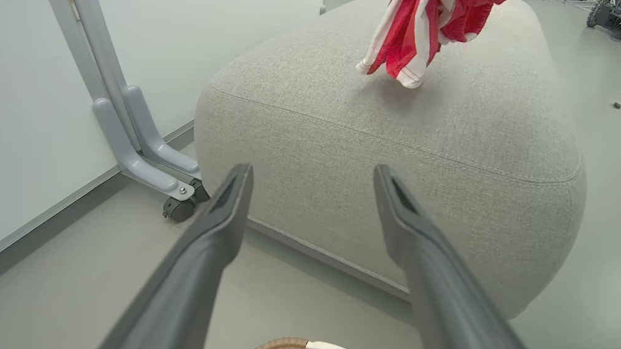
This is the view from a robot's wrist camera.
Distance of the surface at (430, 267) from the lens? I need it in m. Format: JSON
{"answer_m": 0.074}

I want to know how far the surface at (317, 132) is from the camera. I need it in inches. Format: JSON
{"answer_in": 15.1}

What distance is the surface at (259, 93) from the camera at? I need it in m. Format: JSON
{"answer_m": 0.421}

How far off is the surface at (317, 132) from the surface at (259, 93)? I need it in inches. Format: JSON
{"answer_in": 4.2}

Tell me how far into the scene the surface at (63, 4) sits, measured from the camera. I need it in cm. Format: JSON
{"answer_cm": 47.3}

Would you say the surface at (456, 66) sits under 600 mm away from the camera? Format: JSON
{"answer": true}

